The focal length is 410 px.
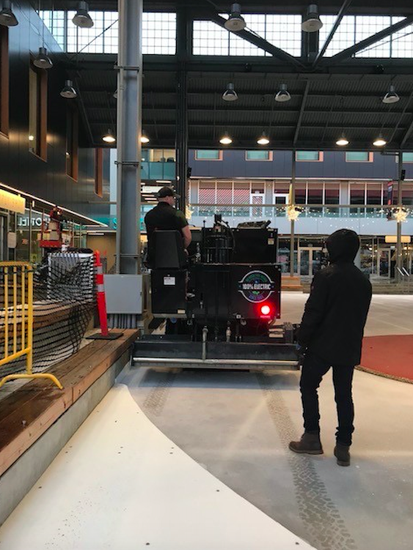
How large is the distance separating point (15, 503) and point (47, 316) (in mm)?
2941

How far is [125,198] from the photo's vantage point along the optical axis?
6043 mm

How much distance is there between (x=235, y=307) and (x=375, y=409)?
1770 millimetres

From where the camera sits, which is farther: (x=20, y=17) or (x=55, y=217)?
(x=20, y=17)

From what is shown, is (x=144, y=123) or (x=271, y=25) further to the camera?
(x=144, y=123)

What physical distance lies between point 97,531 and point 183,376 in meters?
2.97

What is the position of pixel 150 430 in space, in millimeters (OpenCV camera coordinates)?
(-446, 1244, 3314)

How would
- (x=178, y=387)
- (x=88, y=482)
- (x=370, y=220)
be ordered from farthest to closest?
(x=370, y=220)
(x=178, y=387)
(x=88, y=482)

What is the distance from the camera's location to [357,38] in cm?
1321

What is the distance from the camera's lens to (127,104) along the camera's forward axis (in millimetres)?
6016

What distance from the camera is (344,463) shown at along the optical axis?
2.78m

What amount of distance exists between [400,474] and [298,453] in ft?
2.17

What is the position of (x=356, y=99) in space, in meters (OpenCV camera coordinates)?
(5.42, -6.35, 14.94)

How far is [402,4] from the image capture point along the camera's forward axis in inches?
492

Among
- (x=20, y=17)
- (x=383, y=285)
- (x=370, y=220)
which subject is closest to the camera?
(x=20, y=17)

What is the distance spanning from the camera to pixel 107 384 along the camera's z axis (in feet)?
13.9

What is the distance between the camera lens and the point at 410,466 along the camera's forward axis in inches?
110

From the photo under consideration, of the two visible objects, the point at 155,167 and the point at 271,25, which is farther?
the point at 155,167

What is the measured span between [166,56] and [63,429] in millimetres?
13156

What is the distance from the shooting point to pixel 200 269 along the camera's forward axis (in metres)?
4.80

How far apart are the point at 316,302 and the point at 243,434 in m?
1.27

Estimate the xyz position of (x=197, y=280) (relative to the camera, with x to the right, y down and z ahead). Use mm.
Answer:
(-103, 69, 4840)

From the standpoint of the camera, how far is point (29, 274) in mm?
3236
